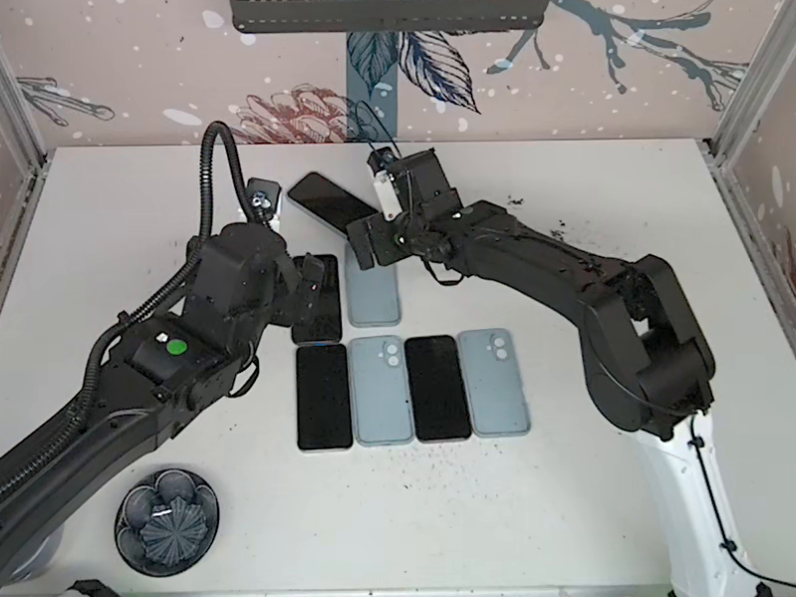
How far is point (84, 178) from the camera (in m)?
1.24
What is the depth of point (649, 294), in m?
0.65
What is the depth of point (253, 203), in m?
0.67
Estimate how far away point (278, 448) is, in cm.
90.6
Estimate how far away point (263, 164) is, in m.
1.27
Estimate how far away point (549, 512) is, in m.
0.85
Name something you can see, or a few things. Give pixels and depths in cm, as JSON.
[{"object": "black phone right side", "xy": [433, 371], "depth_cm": 96.9}, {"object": "dark flower-shaped dish", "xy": [165, 522], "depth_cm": 83.7}]
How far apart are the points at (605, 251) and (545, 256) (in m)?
0.47
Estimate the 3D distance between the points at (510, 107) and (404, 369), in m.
0.52
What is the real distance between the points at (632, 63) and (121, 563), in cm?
101.9
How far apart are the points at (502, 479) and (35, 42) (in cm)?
92.9
